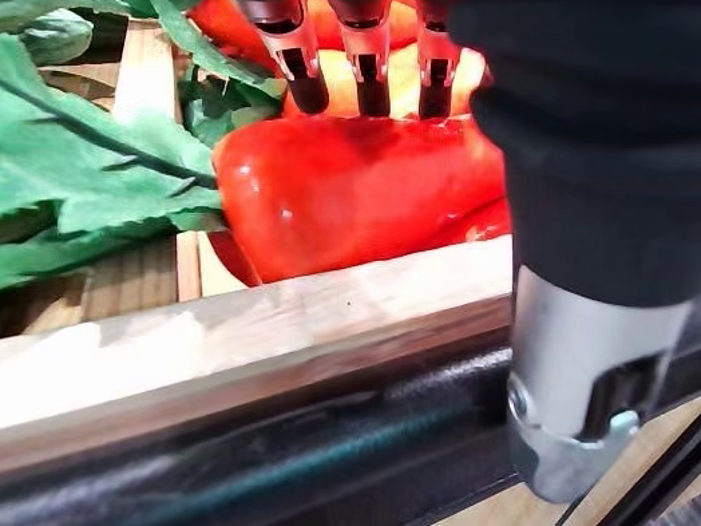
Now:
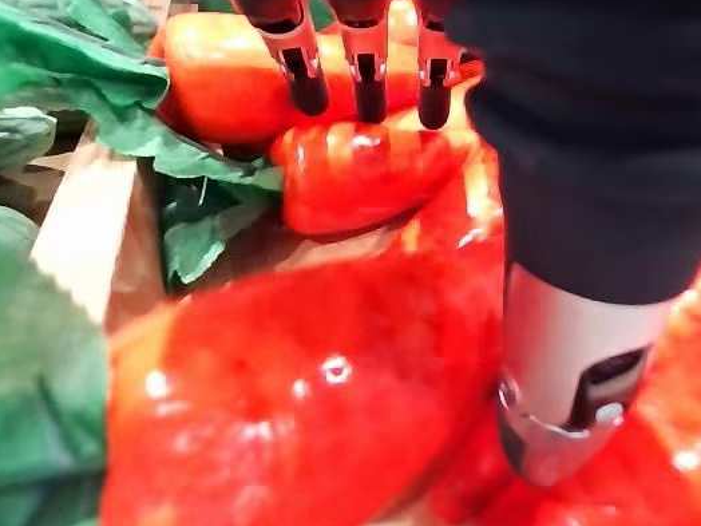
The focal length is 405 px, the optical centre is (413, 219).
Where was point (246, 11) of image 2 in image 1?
on the gripper
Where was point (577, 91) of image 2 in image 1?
on the gripper
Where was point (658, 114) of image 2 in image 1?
on the gripper
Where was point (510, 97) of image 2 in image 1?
on the gripper
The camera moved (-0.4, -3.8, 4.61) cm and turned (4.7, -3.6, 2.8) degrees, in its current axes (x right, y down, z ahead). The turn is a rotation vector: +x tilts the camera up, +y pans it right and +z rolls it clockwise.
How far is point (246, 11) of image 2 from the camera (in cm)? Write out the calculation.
Same point in image 1: it moves with the camera, so can't triangulate
Estimated depth ≈ 10.3 cm
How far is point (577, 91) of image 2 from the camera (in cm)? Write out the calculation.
Same point in image 1: it moves with the camera, so can't triangulate
Estimated depth ≈ 5.0 cm
